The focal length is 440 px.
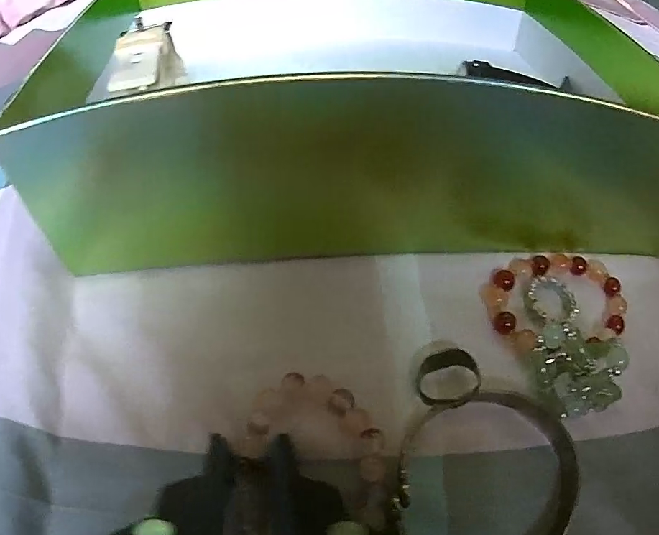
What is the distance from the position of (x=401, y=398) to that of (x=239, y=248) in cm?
7.3

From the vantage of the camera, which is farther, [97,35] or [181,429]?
[97,35]

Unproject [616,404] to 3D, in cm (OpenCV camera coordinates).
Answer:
(10.5, 4.2, 12.8)

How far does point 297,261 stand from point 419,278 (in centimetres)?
4.3

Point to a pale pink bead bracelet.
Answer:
(318, 408)

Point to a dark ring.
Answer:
(448, 375)

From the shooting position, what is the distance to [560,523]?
0.10 meters

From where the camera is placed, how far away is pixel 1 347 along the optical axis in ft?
0.41

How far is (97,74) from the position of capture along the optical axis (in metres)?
0.18

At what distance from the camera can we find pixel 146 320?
13.9 centimetres

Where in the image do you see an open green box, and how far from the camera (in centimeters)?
[354,181], 13.1 centimeters

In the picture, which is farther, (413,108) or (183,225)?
(183,225)

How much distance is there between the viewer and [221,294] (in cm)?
14.7

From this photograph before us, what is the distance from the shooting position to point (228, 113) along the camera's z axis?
0.11 metres

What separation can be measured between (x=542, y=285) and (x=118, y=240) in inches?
6.08

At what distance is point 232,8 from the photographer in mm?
251

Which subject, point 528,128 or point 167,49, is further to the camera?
point 167,49

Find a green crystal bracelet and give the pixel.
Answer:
(581, 368)

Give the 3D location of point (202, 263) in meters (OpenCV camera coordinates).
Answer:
(-0.045, -0.002, 0.153)

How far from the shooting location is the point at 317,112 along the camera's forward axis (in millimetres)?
110

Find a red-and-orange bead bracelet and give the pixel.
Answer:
(555, 304)

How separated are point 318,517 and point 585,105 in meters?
0.13

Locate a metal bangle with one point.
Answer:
[491,475]
